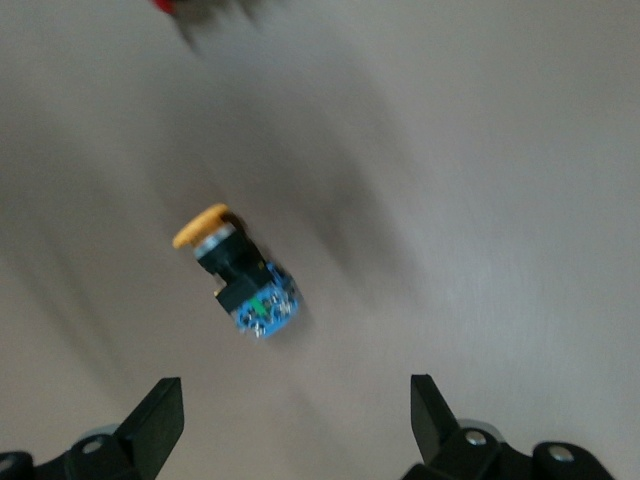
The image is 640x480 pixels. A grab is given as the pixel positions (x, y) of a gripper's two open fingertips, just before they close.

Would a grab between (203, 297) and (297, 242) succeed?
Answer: Yes

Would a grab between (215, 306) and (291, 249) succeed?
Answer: Yes

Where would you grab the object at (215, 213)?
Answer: [[213, 294], [280, 242]]

